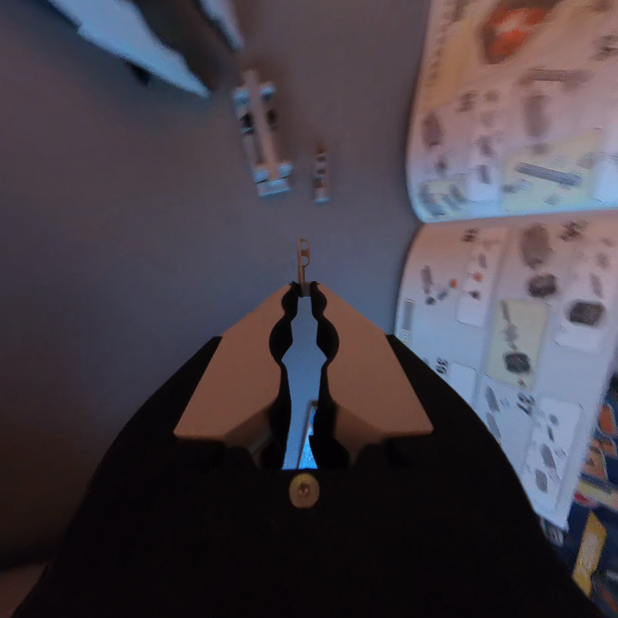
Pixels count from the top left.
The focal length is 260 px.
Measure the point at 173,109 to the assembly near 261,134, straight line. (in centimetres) 6.1
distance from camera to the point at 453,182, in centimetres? 18.0
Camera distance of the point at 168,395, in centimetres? 7.4
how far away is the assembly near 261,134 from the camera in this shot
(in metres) 0.167
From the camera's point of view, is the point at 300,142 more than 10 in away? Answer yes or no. no
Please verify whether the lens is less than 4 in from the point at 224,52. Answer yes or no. no
